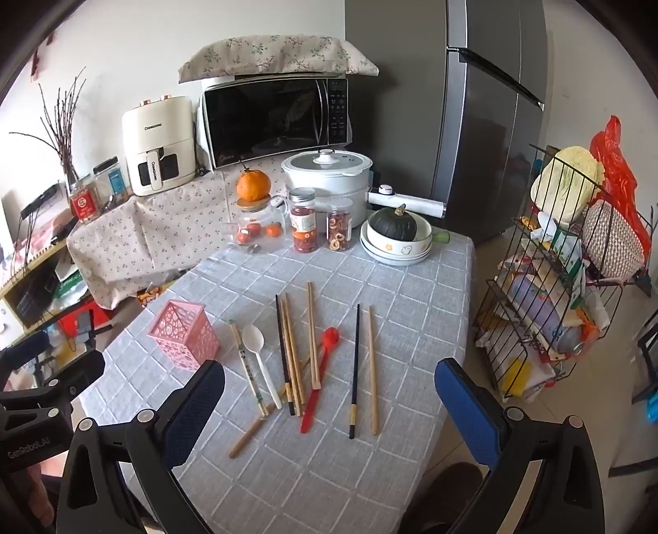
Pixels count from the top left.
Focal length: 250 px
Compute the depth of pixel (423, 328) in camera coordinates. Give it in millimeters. 435 millimeters
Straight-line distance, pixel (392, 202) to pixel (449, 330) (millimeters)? 345 millimeters
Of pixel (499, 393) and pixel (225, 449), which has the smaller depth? pixel (225, 449)
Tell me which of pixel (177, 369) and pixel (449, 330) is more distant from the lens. pixel (449, 330)
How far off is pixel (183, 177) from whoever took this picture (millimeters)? 623 millimeters
